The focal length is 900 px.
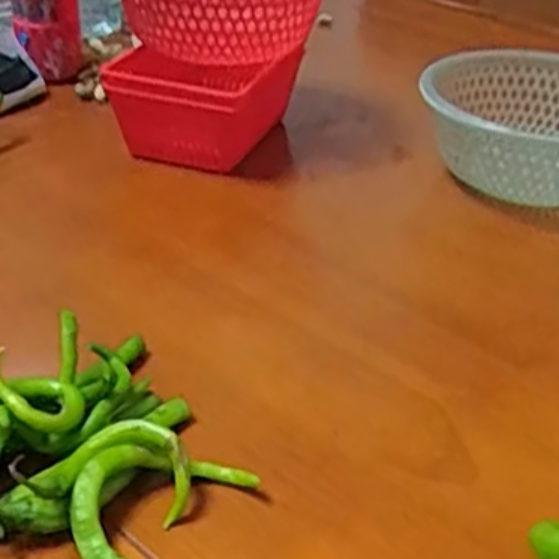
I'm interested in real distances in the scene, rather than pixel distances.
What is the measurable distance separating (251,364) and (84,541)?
0.511 feet

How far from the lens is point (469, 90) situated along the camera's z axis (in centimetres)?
74.1

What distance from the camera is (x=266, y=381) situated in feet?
1.58

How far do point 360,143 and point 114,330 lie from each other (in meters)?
0.32

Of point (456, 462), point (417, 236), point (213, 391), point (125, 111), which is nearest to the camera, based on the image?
point (456, 462)

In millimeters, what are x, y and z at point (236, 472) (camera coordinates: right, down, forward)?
(-20, 89, 411)

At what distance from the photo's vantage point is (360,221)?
2.131ft

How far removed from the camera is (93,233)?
601 mm

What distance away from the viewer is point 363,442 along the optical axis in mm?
439

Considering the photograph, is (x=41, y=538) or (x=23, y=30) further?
(x=23, y=30)

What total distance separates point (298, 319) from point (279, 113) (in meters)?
0.27

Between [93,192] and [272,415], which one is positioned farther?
[93,192]

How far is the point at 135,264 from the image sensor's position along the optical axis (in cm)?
57.0

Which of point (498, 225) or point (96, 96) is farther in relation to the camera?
point (96, 96)

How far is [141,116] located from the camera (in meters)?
0.69

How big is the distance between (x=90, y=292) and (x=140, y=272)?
1.35 inches

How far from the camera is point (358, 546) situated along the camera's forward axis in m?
0.39

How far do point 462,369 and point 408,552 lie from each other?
139 millimetres

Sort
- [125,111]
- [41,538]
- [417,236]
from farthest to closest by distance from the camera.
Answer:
[125,111]
[417,236]
[41,538]

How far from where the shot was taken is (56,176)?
0.68 meters

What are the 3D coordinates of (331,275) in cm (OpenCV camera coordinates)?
(3.4, -0.3, 57.8)

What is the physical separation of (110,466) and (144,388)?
62 millimetres

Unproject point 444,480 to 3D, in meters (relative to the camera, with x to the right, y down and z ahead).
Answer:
(0.078, 0.095, 0.420)
